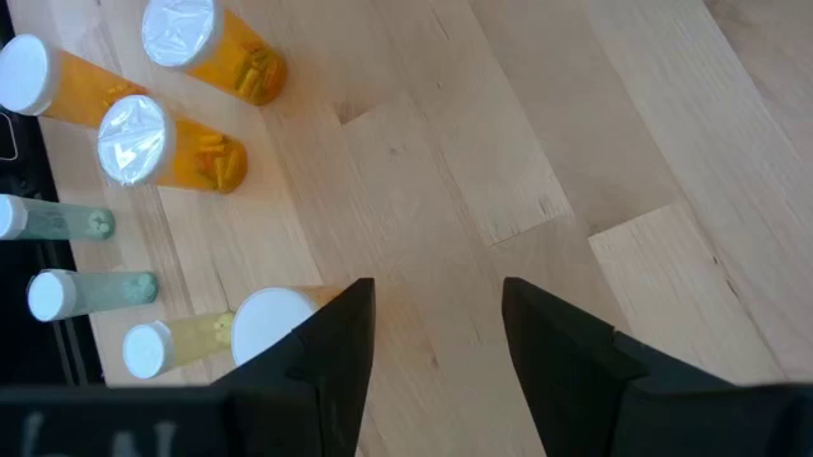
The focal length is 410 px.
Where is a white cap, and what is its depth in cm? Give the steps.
Location: (29, 56)
Opposite edges: (29, 34), (29, 114)
Span in pixels = 114 - 34 = 80 px
Physical span ≈ 4.5 cm
Distance from the camera = focal length × physical span / span in pixels = 410 × 4.5 / 80 = 23.1 cm
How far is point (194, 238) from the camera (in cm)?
27.0
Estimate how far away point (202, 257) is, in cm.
26.7
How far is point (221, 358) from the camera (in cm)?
25.9
